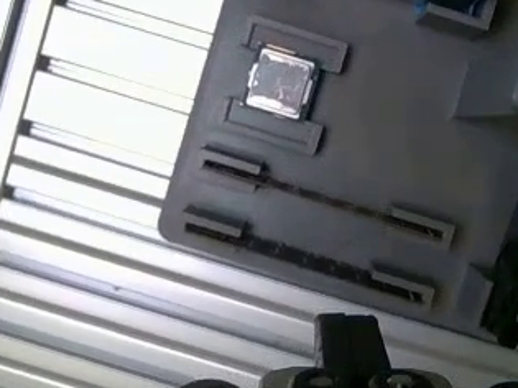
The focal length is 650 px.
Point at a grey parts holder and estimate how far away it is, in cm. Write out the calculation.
Pixel: (374, 199)
Edges: (335, 294), (418, 15)
Apparent size = sqrt((418 - 335)^2 + (294 - 15)^2) = 291 px
True size: about 16.5 cm
Depth = focal length * true size / apparent size = 650 * 16.5 / 291 = 36.9 cm
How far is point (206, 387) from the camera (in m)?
0.112
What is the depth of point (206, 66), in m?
0.369
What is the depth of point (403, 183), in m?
0.370
